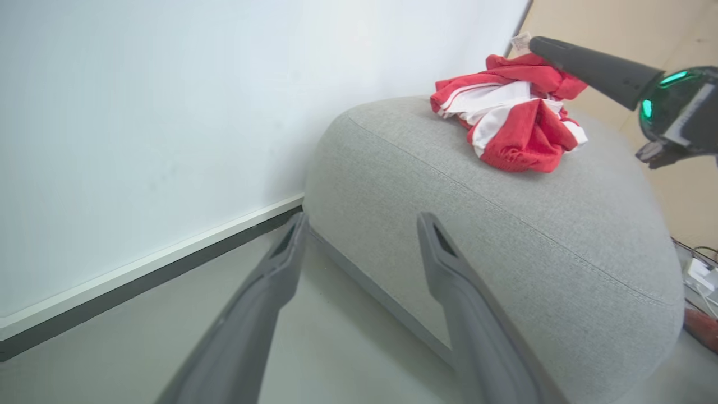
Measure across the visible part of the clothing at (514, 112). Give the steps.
Physical span ~ 17.2 cm
Edges: (437, 113), (566, 112)
Span in pixels = sqrt((566 - 437)**2 + (113 - 112)**2) = 129 px
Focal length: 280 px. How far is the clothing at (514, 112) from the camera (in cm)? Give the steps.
Depth = focal length * physical span / span in pixels = 280 * 17.2 / 129 = 37.3 cm
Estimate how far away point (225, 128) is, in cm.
40.0
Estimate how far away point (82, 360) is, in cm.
33.0
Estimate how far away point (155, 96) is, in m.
0.310
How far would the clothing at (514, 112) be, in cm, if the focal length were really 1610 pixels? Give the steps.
Depth = focal length * physical span / span in pixels = 1610 * 17.2 / 129 = 214.7 cm
